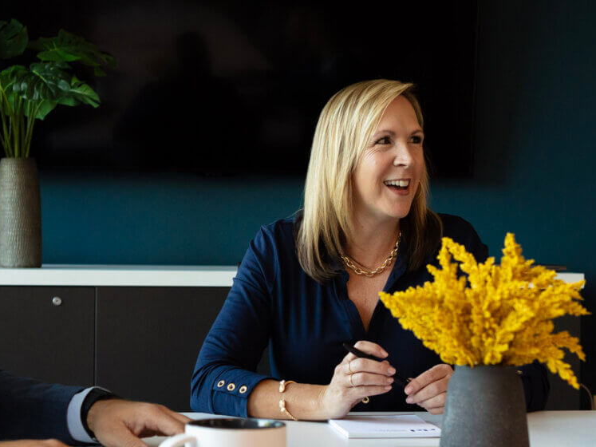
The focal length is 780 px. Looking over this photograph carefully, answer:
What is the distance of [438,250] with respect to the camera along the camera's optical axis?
172cm

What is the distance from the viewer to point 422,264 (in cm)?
171

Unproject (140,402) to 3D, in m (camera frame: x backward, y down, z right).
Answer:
(-1.08, 0.25, -0.22)

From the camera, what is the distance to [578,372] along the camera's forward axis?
2.84m

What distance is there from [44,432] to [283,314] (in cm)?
63

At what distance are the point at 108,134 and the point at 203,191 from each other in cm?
41

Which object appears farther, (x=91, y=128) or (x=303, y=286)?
(x=91, y=128)

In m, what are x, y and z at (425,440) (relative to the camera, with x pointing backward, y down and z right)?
(-1.06, 0.30, 0.18)

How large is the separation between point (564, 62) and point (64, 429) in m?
2.62

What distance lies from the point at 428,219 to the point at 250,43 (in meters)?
1.40

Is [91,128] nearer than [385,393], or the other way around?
[385,393]

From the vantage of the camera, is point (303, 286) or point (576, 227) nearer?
point (303, 286)

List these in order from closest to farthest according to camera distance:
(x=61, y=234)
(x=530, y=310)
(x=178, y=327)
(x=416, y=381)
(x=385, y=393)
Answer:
1. (x=530, y=310)
2. (x=416, y=381)
3. (x=385, y=393)
4. (x=178, y=327)
5. (x=61, y=234)

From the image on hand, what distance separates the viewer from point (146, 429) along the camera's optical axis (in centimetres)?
105

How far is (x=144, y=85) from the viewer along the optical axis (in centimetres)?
288

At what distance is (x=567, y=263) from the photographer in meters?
3.11

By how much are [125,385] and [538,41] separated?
6.73 ft

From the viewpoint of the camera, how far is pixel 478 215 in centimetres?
309

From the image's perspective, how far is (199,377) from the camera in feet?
4.78

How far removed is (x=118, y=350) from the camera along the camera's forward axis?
2.49 meters

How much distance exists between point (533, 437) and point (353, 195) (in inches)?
32.2

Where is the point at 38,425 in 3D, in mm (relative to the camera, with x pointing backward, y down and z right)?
(-1125, 291, -373)

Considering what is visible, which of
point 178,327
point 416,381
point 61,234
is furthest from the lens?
point 61,234
